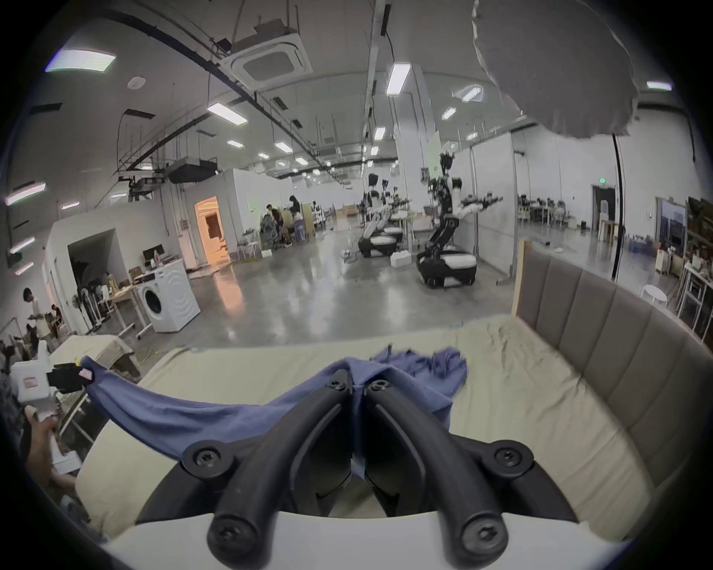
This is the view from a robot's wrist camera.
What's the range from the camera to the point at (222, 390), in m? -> 0.65 m
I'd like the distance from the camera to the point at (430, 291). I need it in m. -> 2.29 m
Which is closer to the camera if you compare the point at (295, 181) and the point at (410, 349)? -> The point at (410, 349)
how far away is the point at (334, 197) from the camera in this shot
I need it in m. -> 6.90 m
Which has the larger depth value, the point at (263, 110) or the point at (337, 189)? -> The point at (337, 189)
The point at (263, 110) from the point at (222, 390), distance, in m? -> 5.31 m
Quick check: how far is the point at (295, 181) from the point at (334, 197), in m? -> 1.53 m
